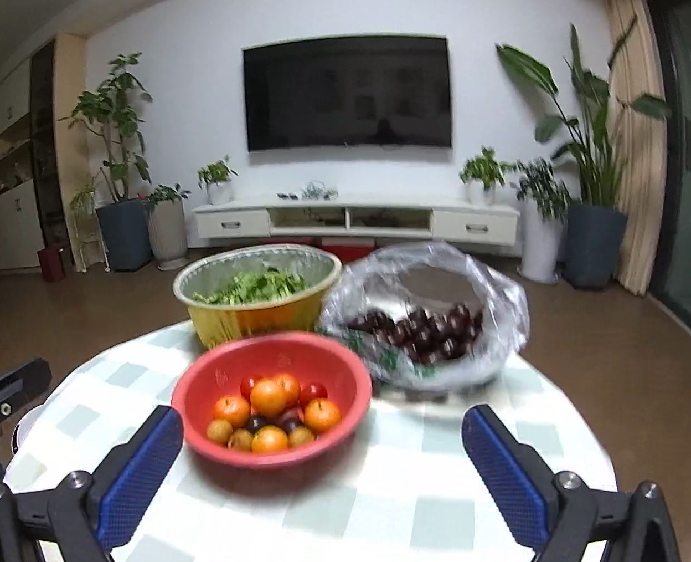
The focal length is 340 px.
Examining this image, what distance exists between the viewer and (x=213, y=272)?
54.8cm

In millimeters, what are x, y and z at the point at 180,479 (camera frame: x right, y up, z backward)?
(-155, -186, -253)

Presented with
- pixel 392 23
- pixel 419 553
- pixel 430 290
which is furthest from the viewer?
pixel 392 23

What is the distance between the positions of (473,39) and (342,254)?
174.9 cm

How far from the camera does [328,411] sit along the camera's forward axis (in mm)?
314

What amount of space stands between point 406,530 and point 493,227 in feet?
6.252

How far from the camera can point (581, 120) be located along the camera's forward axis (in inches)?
69.83

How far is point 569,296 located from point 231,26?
290.3 cm

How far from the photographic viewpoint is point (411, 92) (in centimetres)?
189.6

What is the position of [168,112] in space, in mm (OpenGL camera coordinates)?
(-1317, 1332, -2115)

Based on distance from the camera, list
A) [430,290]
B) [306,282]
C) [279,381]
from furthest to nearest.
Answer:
[306,282] → [430,290] → [279,381]

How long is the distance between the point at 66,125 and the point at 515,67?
137.86 inches

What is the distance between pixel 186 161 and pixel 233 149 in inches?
15.45

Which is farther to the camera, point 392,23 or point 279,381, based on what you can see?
point 392,23

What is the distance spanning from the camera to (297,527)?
0.720 feet

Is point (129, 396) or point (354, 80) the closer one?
point (129, 396)

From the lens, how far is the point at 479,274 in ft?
1.137

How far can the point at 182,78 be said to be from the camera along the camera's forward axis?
2.013 m

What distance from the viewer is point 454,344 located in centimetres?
39.8

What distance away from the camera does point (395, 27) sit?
177.3 centimetres

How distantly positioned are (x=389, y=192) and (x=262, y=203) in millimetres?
835

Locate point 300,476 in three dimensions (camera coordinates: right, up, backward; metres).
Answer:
(-0.039, -0.177, -0.270)
